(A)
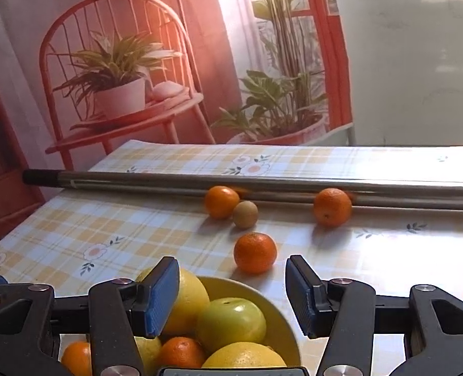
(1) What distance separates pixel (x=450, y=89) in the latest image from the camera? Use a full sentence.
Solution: From the lens, pixel (x=450, y=89) in the latest image is about 47.1 inches away.
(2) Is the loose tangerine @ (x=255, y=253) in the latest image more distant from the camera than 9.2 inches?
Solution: Yes
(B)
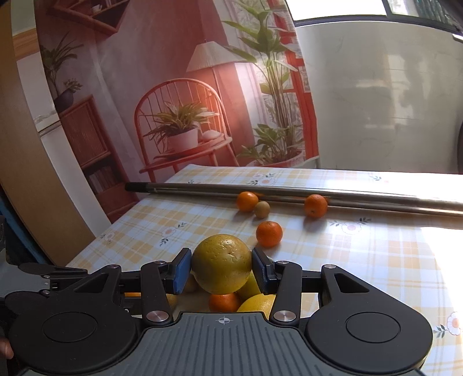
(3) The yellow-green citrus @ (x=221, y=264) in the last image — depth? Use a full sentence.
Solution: Relative to the camera, the yellow-green citrus @ (x=221, y=264) in the last image sits at a depth of 4.8 inches.
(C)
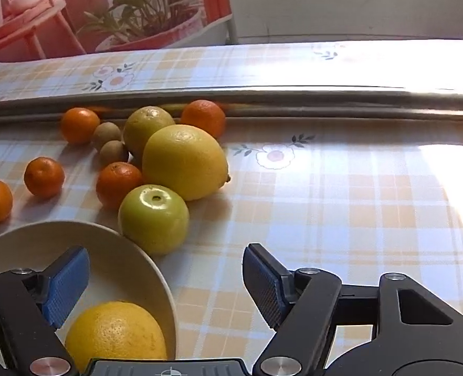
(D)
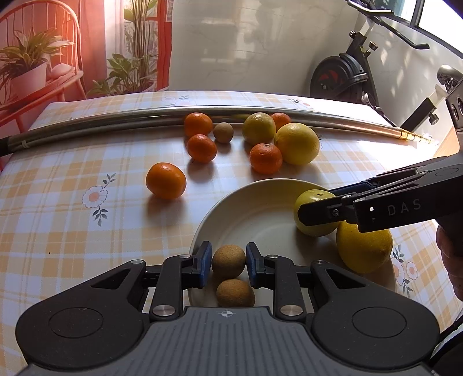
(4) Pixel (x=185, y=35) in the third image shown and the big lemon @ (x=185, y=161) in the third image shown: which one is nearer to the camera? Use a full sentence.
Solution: Between pixel (x=185, y=35) in the third image shown and the big lemon @ (x=185, y=161) in the third image shown, the lens is nearest to the big lemon @ (x=185, y=161) in the third image shown.
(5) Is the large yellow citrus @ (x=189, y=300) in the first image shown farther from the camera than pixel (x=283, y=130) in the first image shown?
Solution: No
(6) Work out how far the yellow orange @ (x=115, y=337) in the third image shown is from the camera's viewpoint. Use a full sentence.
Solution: Measured from the camera, the yellow orange @ (x=115, y=337) in the third image shown is 6.9 inches away.
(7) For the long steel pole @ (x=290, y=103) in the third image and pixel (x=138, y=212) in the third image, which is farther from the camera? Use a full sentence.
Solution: Between the long steel pole @ (x=290, y=103) in the third image and pixel (x=138, y=212) in the third image, the greater distance from the camera belongs to the long steel pole @ (x=290, y=103) in the third image.
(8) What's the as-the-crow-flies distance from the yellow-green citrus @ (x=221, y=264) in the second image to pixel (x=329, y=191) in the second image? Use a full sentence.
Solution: In the real scene, the yellow-green citrus @ (x=221, y=264) in the second image and pixel (x=329, y=191) in the second image are separated by 10.7 inches, point to point.
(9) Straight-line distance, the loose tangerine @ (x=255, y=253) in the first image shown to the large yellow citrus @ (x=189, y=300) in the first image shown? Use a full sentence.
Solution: From the loose tangerine @ (x=255, y=253) in the first image shown to the large yellow citrus @ (x=189, y=300) in the first image shown it is 3.1 inches.
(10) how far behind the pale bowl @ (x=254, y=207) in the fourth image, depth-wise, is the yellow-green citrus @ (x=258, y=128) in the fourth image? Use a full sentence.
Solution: Along the viewing axis, the yellow-green citrus @ (x=258, y=128) in the fourth image lies beyond the pale bowl @ (x=254, y=207) in the fourth image by 2.4 inches.
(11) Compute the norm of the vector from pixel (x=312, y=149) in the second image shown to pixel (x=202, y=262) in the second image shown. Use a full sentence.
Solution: Pixel (x=312, y=149) in the second image shown and pixel (x=202, y=262) in the second image shown are 46.0 inches apart.
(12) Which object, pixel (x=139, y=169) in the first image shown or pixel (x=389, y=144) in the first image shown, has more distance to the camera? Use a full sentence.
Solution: Checking pixel (x=139, y=169) in the first image shown against pixel (x=389, y=144) in the first image shown, the farther from the camera turns out to be pixel (x=389, y=144) in the first image shown.
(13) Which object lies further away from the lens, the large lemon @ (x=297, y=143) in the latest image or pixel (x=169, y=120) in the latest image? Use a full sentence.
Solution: Comparing pixel (x=169, y=120) in the latest image and the large lemon @ (x=297, y=143) in the latest image, the more distant object is pixel (x=169, y=120) in the latest image.
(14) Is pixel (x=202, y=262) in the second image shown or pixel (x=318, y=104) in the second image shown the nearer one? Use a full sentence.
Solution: Out of pixel (x=202, y=262) in the second image shown and pixel (x=318, y=104) in the second image shown, closest to the camera is pixel (x=202, y=262) in the second image shown.
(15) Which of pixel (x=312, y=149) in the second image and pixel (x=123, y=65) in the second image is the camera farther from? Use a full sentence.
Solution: Of pixel (x=312, y=149) in the second image and pixel (x=123, y=65) in the second image, the one with the larger depth is pixel (x=312, y=149) in the second image.
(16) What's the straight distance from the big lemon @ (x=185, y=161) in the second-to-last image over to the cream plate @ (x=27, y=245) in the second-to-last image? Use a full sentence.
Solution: The distance from the big lemon @ (x=185, y=161) in the second-to-last image to the cream plate @ (x=27, y=245) in the second-to-last image is 5.3 inches.
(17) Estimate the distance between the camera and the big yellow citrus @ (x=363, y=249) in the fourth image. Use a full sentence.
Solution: Seen from the camera, the big yellow citrus @ (x=363, y=249) in the fourth image lies at a depth of 5.9 inches.
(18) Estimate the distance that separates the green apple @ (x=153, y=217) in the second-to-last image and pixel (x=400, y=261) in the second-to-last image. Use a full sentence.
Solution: The green apple @ (x=153, y=217) in the second-to-last image and pixel (x=400, y=261) in the second-to-last image are 6.4 inches apart.
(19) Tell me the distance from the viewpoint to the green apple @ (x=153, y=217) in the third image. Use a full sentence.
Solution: From where the picture was taken, the green apple @ (x=153, y=217) in the third image is about 9.6 inches away.
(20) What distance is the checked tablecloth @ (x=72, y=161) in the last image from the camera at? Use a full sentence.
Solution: The depth of the checked tablecloth @ (x=72, y=161) in the last image is 9.0 inches.
